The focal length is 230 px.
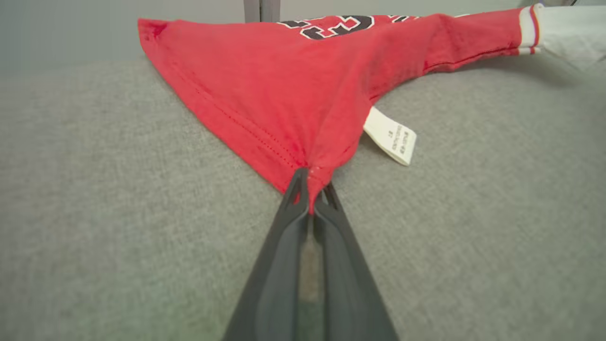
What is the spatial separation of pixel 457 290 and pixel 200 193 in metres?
0.108

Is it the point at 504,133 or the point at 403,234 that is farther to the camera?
the point at 504,133

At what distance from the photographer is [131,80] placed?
0.488 ft

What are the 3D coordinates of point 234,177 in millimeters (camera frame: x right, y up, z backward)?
(-31, -7, -105)

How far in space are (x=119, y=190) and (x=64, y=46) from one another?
45.7cm

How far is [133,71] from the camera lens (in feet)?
0.513

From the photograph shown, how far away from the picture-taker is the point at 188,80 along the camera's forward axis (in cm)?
14.4

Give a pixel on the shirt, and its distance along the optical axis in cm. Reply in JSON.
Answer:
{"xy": [293, 85], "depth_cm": 14.0}

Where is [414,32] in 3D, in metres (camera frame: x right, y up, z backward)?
(0.084, 0.097, -0.170)

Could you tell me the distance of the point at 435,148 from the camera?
0.131 meters

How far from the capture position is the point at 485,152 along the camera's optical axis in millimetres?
134

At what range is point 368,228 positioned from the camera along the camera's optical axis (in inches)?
3.77

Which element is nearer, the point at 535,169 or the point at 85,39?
the point at 535,169

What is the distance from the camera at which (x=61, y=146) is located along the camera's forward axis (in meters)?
0.106

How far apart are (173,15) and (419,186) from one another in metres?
0.484

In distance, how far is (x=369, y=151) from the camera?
0.406 feet

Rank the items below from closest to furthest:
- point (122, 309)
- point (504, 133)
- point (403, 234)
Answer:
point (122, 309) < point (403, 234) < point (504, 133)

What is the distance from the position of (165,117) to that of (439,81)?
199 mm
